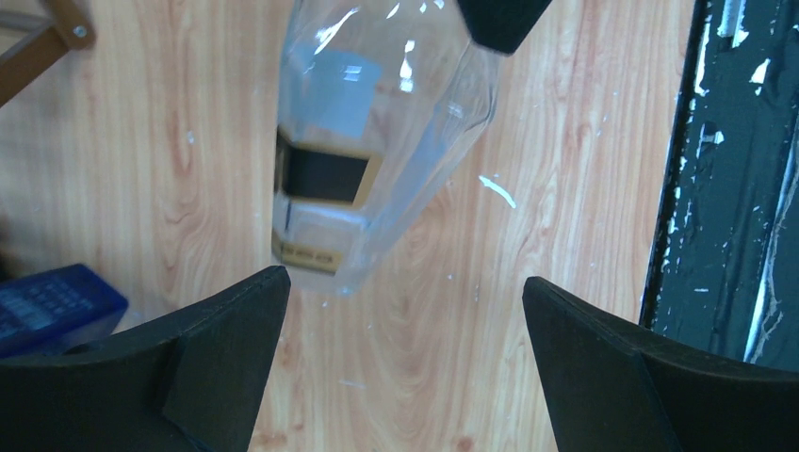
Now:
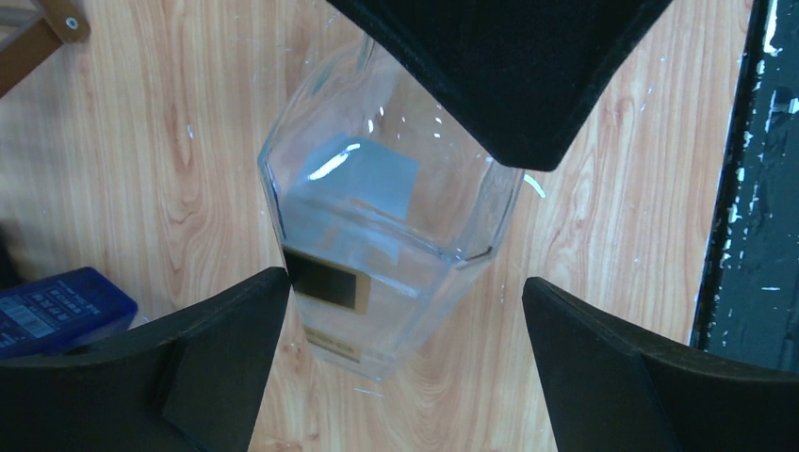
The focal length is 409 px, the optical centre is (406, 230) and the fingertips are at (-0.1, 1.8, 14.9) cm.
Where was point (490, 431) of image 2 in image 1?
[463, 419]
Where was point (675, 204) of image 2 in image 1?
[624, 216]
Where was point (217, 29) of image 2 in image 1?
[221, 45]
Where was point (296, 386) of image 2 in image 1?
[283, 379]
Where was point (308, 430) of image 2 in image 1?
[293, 421]
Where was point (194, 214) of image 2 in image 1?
[190, 215]
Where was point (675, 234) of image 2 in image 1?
[624, 243]
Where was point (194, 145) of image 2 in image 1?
[194, 150]
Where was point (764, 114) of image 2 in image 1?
[695, 143]
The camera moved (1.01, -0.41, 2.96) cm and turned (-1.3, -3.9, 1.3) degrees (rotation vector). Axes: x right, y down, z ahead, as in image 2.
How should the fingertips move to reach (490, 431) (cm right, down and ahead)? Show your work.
In image 1: (463, 419)
Lens distortion: small
With the camera's turn undone = (463, 419) rotated by (1.3, 3.9, -1.3) degrees = (495, 408)
Disparity in y = 408 - 431 = -23 px
Pixels from centre = 408 - 230 = 178 px
Depth = (focal length * move down - pixels from centre * move ahead) / disparity = (409 * (-0.41) - 178 * 2.96) / (-23) = (-167.69 - 526.88) / (-23) = -694.57 / (-23) = 30.2 cm
Right of the camera ~ 6.2 cm
Down from the camera ~ 15.0 cm
From the fingertips = (right, down, depth) - fingertips = (6.2, 15.0, 30.2) - (-0.1, 1.8, 14.9) = (6.3, 13.2, 15.3) cm
Is that point where the fingertips would close? no
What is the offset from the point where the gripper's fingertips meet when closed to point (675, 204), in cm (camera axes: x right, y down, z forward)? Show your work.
In image 1: (624, 216)
Lens distortion: small
With the camera's turn undone = (624, 216) rotated by (1.3, 3.9, -1.3) degrees = (661, 200)
Disparity in x = 661 - 675 = -14 px
Pixels from centre = 661 - 406 = 255 px
Depth = (focal length * move right - pixels from centre * move ahead) / disparity = (409 * 1.01 - 255 * 2.96) / (-14) = (413.09 - 754.8) / (-14) = -341.71 / (-14) = 24.4 cm
Right of the camera ~ 16.2 cm
Down from the camera ~ -1.5 cm
From the fingertips = (right, down, depth) - fingertips = (16.2, -1.5, 24.4) - (-0.1, 1.8, 14.9) = (16.3, -3.3, 9.5) cm
Is that point where the fingertips would close? no
